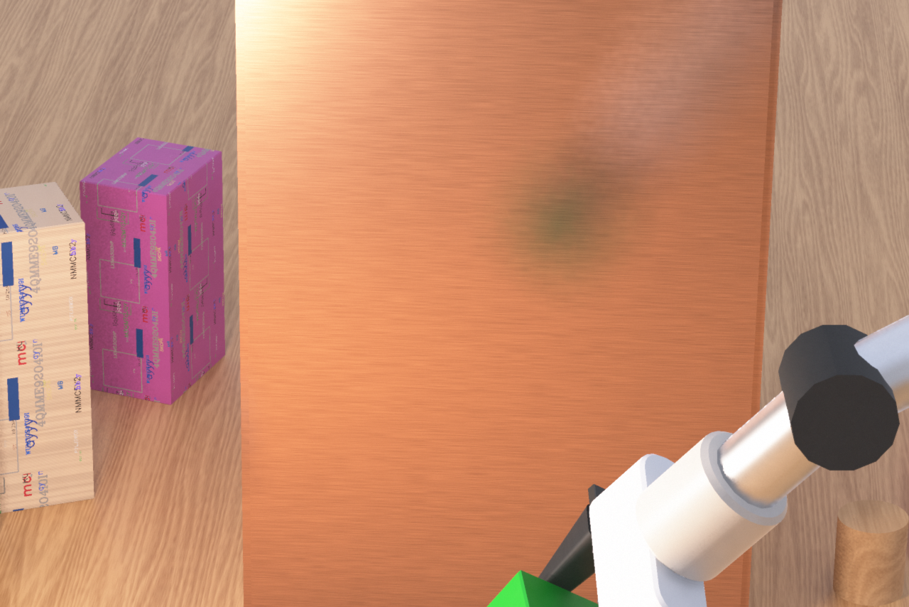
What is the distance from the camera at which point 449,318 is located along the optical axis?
2101 mm

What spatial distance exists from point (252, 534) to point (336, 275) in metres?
0.187

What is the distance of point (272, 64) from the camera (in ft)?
6.688

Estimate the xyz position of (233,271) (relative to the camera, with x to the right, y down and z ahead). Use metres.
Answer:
(-0.172, -0.025, 2.696)

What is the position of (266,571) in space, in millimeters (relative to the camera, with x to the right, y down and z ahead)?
(-119, 169, 2181)

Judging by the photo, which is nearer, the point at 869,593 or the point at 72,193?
the point at 869,593

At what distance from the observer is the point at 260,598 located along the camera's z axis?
219.0 cm

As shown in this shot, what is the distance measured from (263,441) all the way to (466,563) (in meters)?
0.151

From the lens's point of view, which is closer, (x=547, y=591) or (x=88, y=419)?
(x=547, y=591)

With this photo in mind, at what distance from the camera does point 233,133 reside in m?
2.956

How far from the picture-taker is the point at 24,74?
10.100 feet

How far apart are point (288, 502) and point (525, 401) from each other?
0.541 feet

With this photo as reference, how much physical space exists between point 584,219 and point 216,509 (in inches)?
15.99

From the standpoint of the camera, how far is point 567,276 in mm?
2085

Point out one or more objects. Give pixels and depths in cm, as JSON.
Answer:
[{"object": "cylinder", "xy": [870, 552], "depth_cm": 221.4}]

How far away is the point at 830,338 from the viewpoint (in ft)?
5.640

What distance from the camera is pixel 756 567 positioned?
7.461 ft
